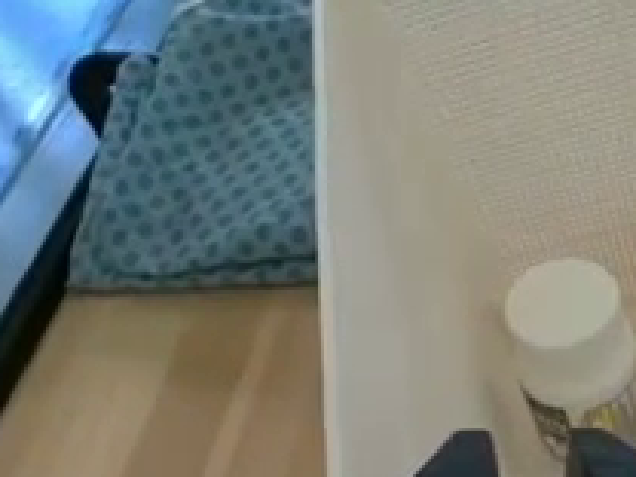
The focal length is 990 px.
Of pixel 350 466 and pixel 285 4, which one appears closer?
pixel 350 466

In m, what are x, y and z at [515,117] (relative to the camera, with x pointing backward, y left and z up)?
(-0.403, -0.081, 0.049)

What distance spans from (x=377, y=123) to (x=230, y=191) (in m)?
0.252

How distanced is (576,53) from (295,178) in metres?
0.226

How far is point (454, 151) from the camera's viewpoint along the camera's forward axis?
1.344ft

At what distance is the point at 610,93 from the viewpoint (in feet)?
1.305

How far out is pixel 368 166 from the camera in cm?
31.4

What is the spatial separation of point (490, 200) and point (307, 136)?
199 millimetres

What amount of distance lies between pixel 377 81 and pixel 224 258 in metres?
0.228

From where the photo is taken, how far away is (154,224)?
1.995ft

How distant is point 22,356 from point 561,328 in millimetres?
358

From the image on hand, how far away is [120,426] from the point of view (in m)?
0.540

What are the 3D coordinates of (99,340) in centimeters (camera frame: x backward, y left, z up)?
(-59.4, 12.7, -6.1)

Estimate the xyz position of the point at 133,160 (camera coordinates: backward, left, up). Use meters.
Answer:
(-0.619, 0.110, 0.046)

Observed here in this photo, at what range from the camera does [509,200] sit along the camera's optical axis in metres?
0.428

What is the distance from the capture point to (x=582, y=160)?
41.8cm

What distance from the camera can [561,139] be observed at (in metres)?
0.411

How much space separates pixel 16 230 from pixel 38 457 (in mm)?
1855

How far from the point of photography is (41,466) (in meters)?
0.539
